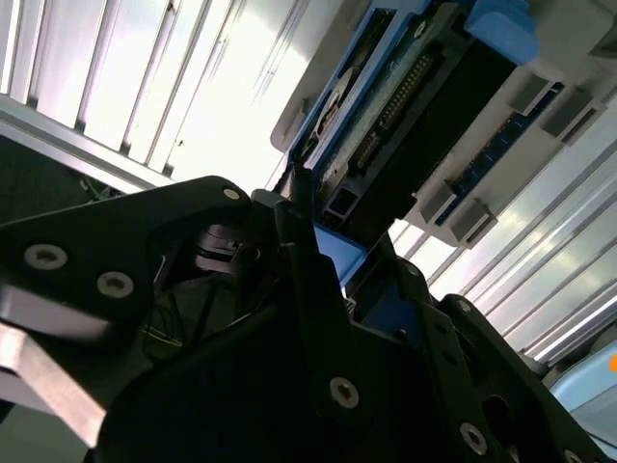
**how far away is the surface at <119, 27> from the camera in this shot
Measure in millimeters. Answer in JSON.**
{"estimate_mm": 287}

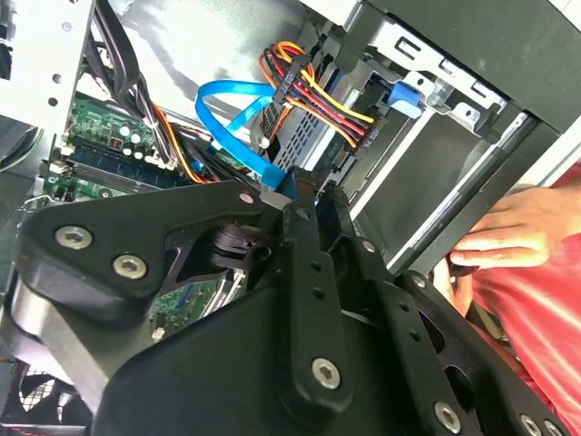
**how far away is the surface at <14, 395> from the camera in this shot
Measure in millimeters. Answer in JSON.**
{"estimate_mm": 301}

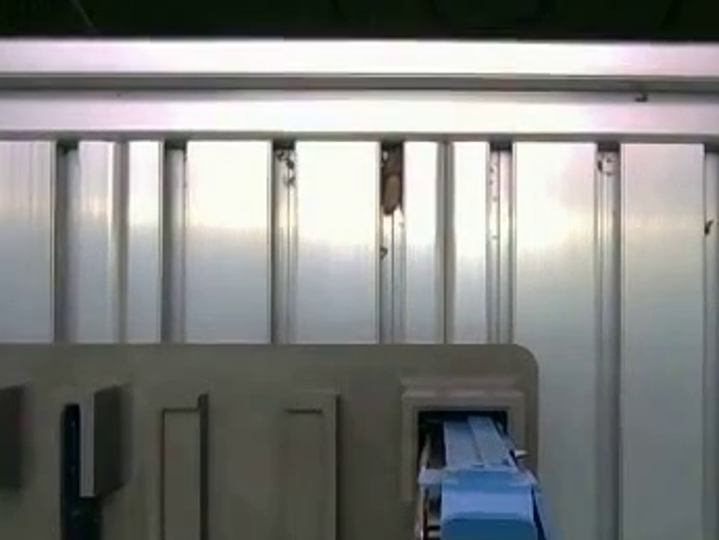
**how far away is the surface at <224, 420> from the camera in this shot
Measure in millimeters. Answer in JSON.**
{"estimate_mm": 297}

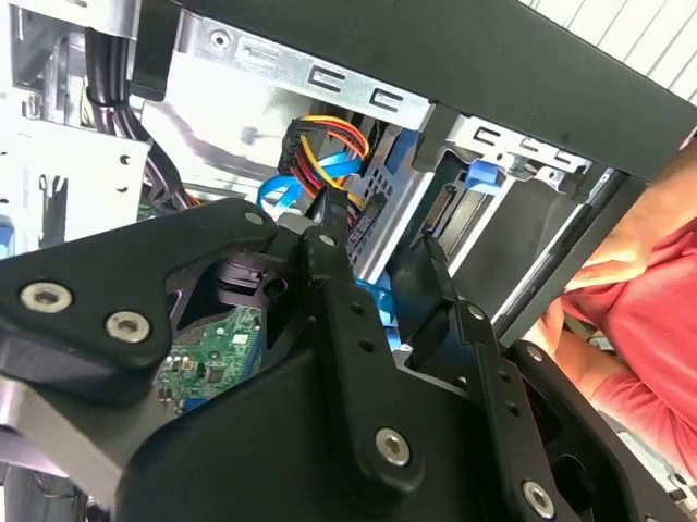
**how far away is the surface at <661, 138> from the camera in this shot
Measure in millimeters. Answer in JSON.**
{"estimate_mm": 191}

